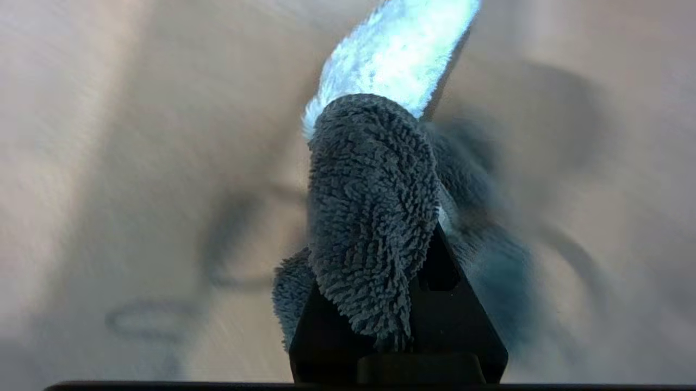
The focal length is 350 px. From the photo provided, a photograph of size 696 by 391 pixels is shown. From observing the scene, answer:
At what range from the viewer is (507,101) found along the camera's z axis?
17.7 centimetres

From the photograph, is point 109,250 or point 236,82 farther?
point 109,250

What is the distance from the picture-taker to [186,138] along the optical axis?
0.196 metres

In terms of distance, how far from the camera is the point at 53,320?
0.833 ft

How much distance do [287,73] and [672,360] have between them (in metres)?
0.285

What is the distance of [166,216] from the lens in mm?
216

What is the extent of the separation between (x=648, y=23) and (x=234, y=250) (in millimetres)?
245

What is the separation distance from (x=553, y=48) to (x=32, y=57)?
0.863 ft

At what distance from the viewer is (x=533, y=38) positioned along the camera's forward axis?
166mm

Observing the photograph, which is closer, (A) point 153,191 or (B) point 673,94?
(B) point 673,94

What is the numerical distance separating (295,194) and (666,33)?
0.640 ft

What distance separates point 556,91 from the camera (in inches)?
6.85

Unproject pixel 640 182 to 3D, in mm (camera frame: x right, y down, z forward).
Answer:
(155, -10, 187)

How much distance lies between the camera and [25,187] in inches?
8.44

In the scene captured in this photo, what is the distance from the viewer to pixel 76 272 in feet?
0.776

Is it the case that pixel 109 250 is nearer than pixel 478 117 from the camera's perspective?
No

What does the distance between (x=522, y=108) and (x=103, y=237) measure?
258mm

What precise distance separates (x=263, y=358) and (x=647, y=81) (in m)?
0.278

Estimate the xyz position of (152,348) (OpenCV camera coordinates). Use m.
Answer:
(-0.145, 0.109, 0.258)

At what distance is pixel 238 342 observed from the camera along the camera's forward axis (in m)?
0.249

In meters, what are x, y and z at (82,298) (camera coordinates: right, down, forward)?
(-0.186, 0.068, 0.245)
